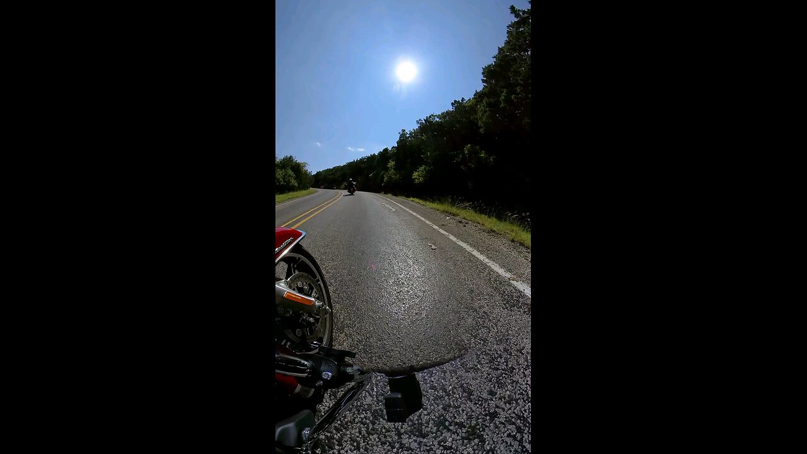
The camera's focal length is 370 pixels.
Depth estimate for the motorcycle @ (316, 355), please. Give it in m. 1.71
